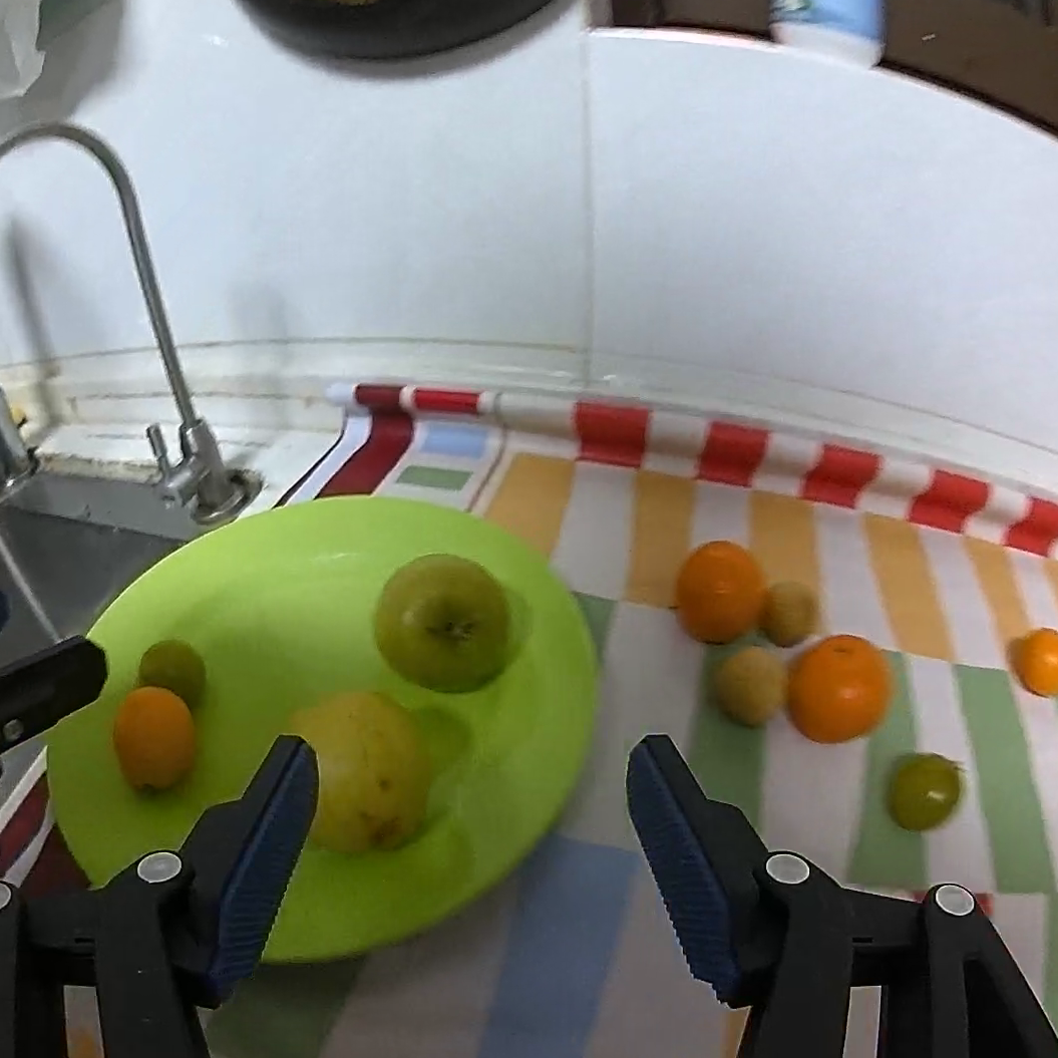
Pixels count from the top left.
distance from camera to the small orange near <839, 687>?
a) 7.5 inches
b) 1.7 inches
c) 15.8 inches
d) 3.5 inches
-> a)
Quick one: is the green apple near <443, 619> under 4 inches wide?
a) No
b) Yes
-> b)
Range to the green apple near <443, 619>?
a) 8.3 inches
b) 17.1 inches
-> a)
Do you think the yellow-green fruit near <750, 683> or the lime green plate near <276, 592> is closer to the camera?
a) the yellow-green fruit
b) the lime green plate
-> a)
